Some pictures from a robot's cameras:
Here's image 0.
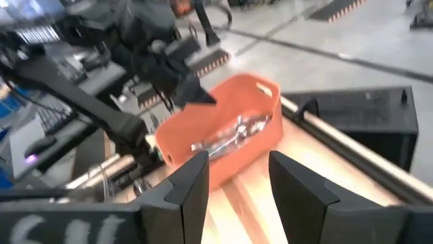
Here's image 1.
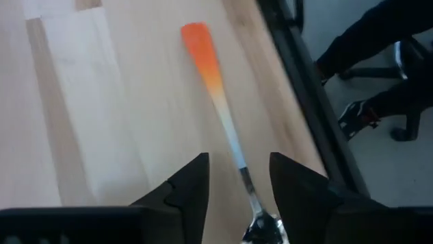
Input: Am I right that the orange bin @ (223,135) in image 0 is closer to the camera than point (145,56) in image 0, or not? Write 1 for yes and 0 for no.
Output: 0
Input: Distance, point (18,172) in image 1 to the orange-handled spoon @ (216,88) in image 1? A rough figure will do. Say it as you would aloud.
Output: one hundred thirteen millimetres
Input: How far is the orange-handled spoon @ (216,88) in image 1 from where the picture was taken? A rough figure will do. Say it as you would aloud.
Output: one hundred thirty-two millimetres
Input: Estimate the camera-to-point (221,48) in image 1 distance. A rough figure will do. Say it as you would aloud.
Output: one hundred thirty-nine millimetres
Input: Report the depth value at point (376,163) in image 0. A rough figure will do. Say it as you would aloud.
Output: three hundred seventy-five millimetres
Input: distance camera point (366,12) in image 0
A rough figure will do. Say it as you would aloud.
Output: two thousand six hundred seventy-one millimetres
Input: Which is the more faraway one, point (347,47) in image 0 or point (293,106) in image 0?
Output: point (347,47) in image 0
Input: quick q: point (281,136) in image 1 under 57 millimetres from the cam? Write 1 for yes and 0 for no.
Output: 0
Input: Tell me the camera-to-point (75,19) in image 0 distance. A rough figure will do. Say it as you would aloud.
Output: three hundred twenty-seven millimetres
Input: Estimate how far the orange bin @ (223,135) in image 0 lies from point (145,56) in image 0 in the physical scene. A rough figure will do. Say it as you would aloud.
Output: two hundred ninety-eight millimetres
